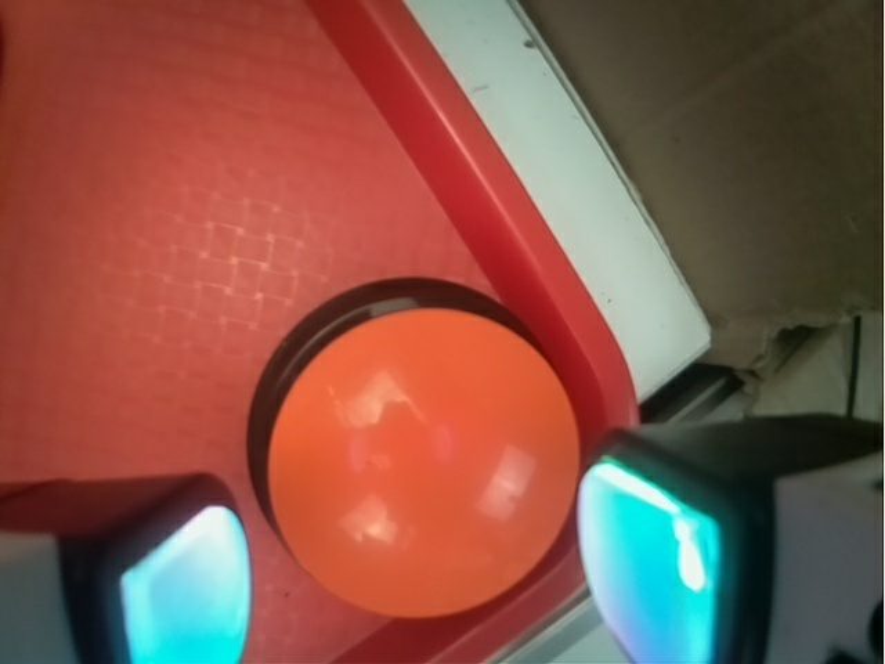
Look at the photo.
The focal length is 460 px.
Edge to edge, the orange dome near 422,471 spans seven centimetres.
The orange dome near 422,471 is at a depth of ten centimetres.
